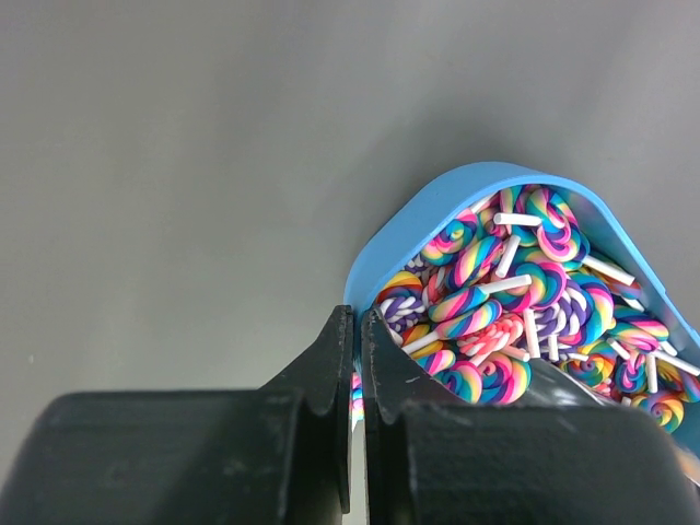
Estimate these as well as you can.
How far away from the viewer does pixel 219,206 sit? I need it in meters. 0.162 meters
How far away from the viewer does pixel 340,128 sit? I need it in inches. 6.2 inches
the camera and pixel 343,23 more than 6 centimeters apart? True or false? True
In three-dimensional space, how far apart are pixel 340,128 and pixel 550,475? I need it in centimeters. 14.4 centimeters
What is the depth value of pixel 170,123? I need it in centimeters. 14.9 centimeters
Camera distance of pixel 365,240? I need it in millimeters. 175 millimeters
